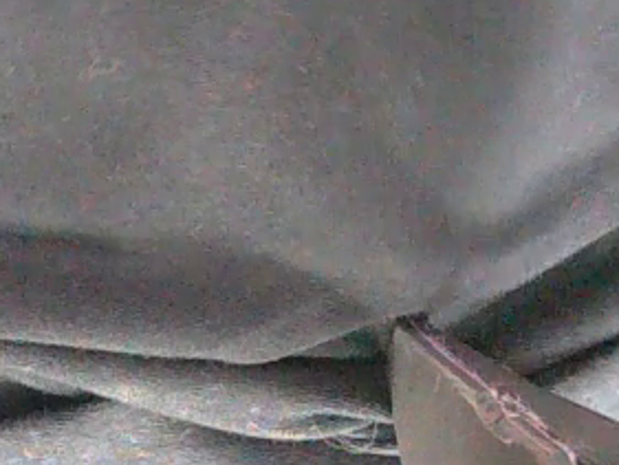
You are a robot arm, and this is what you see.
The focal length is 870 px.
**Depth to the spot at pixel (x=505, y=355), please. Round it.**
6 in

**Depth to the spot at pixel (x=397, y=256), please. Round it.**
5 in

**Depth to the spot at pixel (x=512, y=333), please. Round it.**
6 in

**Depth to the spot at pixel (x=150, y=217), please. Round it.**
5 in

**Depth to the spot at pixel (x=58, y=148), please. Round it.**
5 in

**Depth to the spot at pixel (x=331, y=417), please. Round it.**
6 in

